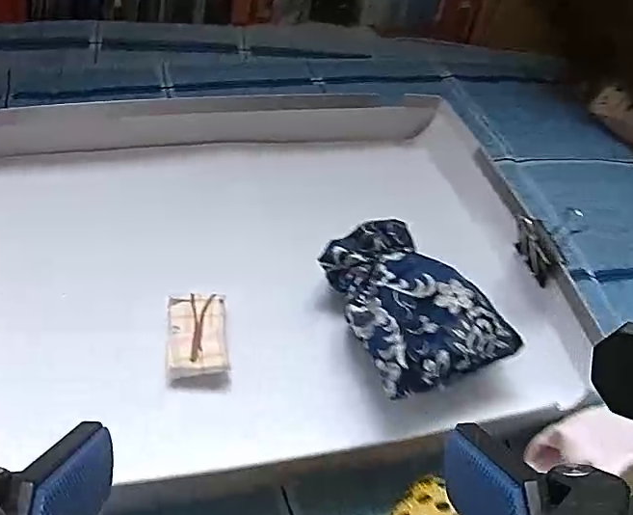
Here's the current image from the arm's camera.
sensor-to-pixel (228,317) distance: 13.3 inches
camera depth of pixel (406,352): 12.0 inches
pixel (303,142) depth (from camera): 17.4 inches
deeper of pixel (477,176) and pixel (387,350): Pixel (477,176)
